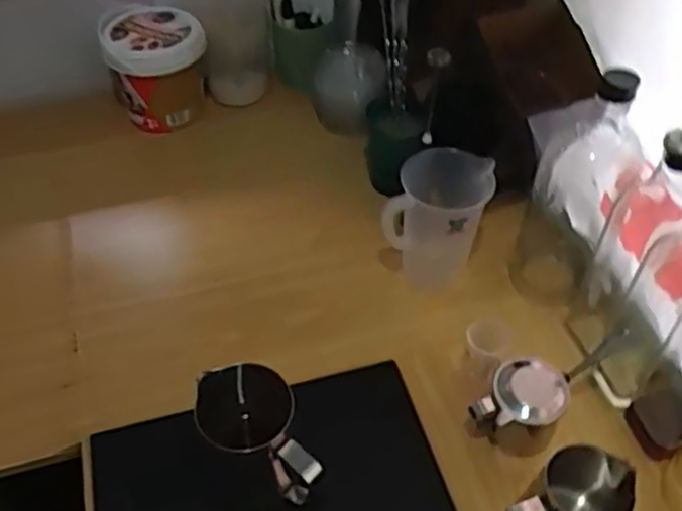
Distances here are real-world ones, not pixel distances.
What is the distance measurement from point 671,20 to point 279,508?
0.567m

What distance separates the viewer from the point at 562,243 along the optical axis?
30.18 inches

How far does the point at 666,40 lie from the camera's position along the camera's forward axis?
643mm

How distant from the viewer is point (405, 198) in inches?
27.42

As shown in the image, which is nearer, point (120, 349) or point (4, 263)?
point (120, 349)

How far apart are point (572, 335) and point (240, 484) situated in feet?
1.232

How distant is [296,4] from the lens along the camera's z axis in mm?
954

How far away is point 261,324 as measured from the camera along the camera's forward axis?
0.745 meters

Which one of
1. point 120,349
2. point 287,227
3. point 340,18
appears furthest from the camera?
point 340,18

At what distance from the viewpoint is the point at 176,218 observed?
0.852m

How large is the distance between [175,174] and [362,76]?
29.0cm

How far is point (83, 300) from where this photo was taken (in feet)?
2.503

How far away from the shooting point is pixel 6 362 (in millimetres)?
708

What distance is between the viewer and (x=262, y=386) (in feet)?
1.878

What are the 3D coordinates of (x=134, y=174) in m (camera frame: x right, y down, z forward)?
(-0.281, -0.110, 0.939)

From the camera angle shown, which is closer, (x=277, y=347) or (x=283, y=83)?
(x=277, y=347)

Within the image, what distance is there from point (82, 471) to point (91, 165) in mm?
427

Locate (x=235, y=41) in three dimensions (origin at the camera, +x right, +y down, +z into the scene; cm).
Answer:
(-14.7, -29.7, 95.1)

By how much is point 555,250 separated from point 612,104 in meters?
0.210

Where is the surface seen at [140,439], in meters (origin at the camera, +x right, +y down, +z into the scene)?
(-0.186, 0.171, 0.655)

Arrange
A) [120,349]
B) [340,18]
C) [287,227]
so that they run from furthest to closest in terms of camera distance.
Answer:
1. [340,18]
2. [287,227]
3. [120,349]

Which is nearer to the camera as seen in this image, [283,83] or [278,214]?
[278,214]

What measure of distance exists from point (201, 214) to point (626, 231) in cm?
48.2
